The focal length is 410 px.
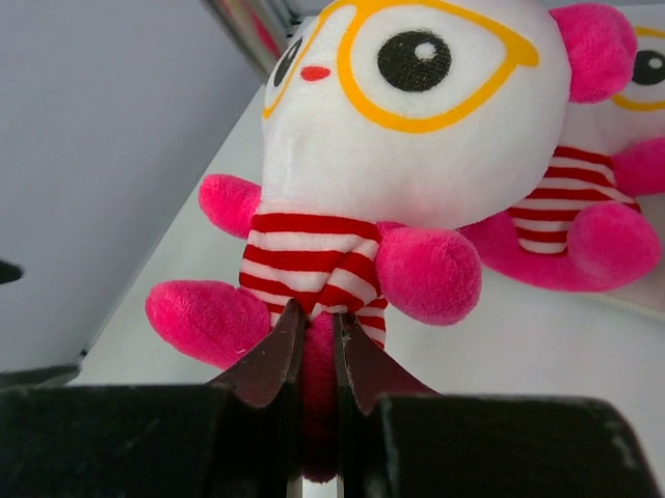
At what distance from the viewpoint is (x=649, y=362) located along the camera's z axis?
11.06 inches

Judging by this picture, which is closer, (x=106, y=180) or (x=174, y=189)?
(x=106, y=180)

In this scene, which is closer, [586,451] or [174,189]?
[586,451]

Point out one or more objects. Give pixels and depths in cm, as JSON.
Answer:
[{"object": "pink-limbed doll", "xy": [405, 125], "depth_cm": 12.3}]

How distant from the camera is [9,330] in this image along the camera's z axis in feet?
1.820

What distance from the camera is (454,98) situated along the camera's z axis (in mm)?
121

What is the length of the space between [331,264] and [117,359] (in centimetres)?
50.5

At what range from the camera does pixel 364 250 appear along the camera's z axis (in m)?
0.125

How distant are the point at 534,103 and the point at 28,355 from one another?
706 millimetres

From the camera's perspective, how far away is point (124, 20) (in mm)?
541

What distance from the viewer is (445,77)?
122 mm

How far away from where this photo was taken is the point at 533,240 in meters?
0.240

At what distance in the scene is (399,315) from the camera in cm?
37.9

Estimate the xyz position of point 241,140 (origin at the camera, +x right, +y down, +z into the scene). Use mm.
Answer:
(-135, -166, 603)

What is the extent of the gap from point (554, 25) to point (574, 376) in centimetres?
25.8

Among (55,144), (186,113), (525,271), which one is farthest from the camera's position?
(186,113)

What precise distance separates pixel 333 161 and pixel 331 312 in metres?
0.047

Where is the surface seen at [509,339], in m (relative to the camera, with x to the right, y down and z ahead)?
(0.143, 0.071, 0.327)
